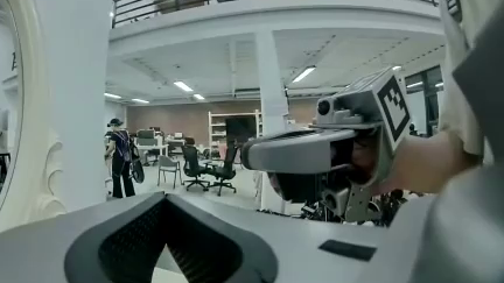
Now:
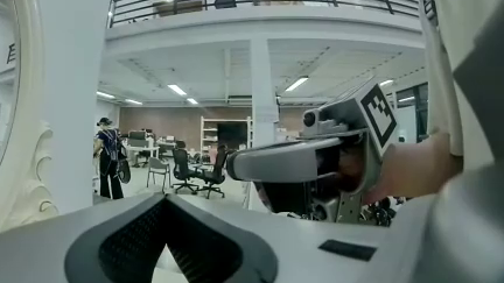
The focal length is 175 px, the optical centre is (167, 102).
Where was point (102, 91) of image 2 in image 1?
[109, 92]
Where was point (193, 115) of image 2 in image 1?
[200, 111]
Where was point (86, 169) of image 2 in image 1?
[98, 175]
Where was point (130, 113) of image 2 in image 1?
[137, 112]
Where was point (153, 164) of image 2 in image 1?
[163, 162]
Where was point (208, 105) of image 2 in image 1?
[215, 100]
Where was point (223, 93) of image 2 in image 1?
[230, 87]
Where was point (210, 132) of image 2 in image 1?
[218, 127]
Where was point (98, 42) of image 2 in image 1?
[102, 44]
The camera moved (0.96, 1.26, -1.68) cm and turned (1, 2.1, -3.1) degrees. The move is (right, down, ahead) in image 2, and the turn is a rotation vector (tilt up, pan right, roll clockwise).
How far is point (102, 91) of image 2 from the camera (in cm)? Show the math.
In image 1: (109, 92)
Lens distortion: small
Without the rotation = (109, 92) rotated by (-1, -2.1, 3.1) degrees = (102, 92)
Parallax in y = 92 - 91 = 1 px, too small to triangulate
Estimated depth ≈ 443.5 cm
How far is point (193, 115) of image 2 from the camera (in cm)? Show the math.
In image 1: (200, 111)
Lens distortion: small
Without the rotation = (200, 111) rotated by (-1, -2.1, 3.1) degrees = (193, 116)
Parallax in y = 116 - 115 = 1 px, too small to triangulate
Estimated depth ≈ 489.1 cm
